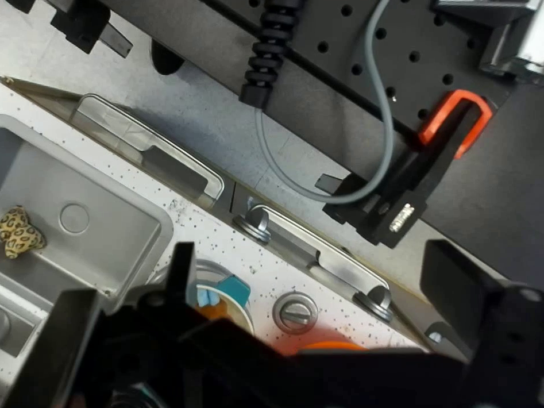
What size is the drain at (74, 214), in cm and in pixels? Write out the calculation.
Actual size ≈ 4.0 cm
Edges: (74, 204), (74, 233)
Apparent size = 233 - 204 = 29 px
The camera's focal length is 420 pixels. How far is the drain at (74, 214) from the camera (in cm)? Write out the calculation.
Depth = focal length · actual size / apparent size = 420 · 4.0 / 29 = 57.9 cm
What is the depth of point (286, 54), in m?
0.26
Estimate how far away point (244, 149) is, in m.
1.05
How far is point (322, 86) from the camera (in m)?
0.26
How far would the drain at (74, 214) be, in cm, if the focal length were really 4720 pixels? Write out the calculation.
Depth = focal length · actual size / apparent size = 4720 · 4.0 / 29 = 651.0 cm
